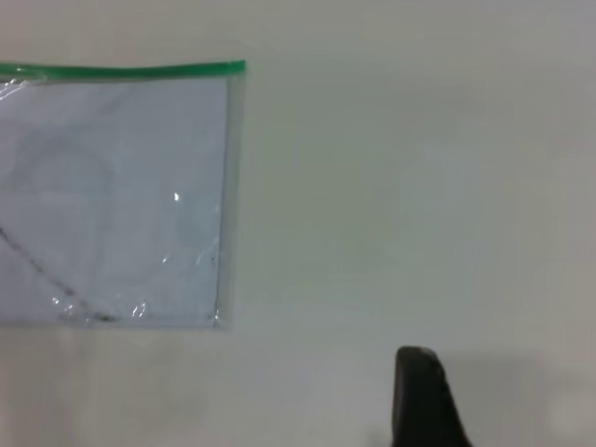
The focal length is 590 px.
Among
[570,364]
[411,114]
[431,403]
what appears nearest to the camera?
[431,403]

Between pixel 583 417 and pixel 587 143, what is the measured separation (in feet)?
0.707

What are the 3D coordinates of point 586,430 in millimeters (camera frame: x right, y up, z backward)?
(208, -149, -426)

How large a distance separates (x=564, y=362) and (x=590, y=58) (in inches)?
10.09

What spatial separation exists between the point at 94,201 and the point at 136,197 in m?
0.038

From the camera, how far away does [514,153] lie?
48.8 centimetres

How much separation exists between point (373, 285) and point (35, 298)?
28.7 centimetres

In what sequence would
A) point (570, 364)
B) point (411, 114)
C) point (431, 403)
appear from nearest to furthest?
point (431, 403) → point (570, 364) → point (411, 114)

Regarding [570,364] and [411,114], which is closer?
[570,364]

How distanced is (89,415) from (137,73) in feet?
0.997

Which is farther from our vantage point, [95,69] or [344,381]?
[95,69]

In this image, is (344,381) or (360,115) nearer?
(344,381)

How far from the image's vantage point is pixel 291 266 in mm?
484

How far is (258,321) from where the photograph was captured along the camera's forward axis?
18.72 inches

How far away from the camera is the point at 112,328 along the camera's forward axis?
1.599 ft

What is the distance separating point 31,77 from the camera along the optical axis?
22.03 inches

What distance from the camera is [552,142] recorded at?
48.7 cm

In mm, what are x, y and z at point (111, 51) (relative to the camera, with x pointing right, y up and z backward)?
(-176, 163, -558)

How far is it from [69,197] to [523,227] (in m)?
0.386

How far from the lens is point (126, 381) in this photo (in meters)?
0.475

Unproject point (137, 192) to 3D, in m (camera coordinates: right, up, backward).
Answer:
(-0.141, 0.028, -0.517)

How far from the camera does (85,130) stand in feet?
1.768

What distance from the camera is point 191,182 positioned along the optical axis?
514 millimetres
